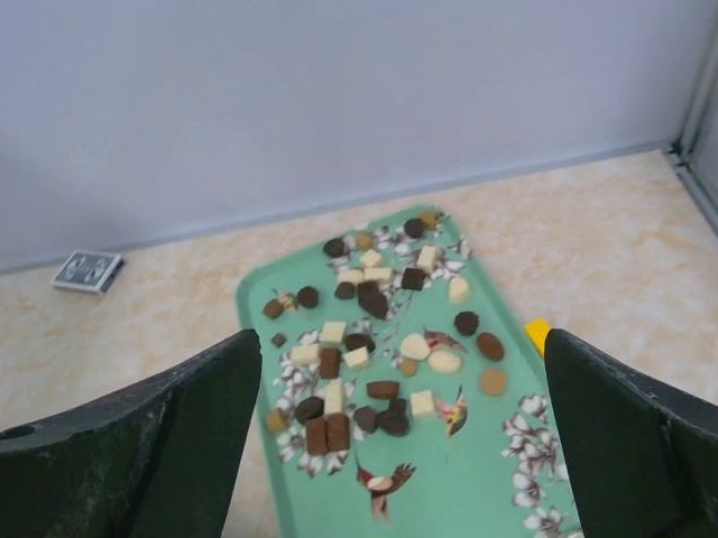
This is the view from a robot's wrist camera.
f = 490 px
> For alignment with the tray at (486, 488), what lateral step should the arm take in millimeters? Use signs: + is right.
72
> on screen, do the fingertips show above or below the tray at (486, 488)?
Above
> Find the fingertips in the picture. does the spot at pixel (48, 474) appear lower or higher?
Lower
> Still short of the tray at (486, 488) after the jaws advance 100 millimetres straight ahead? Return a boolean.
False
